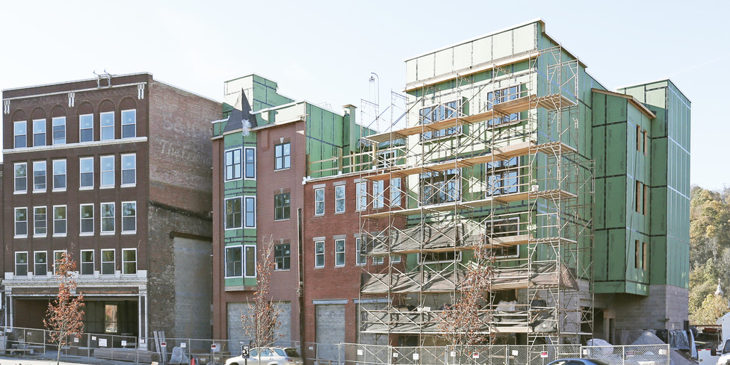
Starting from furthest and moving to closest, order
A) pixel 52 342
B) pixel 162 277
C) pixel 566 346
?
pixel 162 277 → pixel 52 342 → pixel 566 346

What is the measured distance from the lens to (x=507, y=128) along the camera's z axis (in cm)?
3990

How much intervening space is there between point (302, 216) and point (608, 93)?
1802 centimetres

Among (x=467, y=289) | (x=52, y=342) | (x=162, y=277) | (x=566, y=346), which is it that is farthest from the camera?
(x=162, y=277)

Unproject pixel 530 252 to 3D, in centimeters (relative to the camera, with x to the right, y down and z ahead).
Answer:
(763, 325, 3664)

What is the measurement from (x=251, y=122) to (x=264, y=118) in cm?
104

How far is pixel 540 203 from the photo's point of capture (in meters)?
38.7

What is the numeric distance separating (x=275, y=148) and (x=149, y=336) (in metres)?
13.9

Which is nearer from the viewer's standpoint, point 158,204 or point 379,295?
point 379,295

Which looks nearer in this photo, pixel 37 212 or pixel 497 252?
pixel 497 252

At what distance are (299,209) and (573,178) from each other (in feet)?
50.5

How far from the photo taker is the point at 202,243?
5346 cm

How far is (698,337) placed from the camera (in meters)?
45.9

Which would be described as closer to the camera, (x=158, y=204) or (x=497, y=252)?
(x=497, y=252)

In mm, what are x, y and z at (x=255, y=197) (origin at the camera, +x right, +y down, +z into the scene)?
(-6676, 914, 48029)

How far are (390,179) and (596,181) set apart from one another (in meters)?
10.9

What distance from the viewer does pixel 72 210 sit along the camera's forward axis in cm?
5127

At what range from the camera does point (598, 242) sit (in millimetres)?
41415

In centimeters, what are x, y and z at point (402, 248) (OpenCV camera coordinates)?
(194, 342, 4100)

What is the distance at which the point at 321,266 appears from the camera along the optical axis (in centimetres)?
4439

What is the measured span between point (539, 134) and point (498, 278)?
748cm

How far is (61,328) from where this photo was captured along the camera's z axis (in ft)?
105

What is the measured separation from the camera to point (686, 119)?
47.0 meters
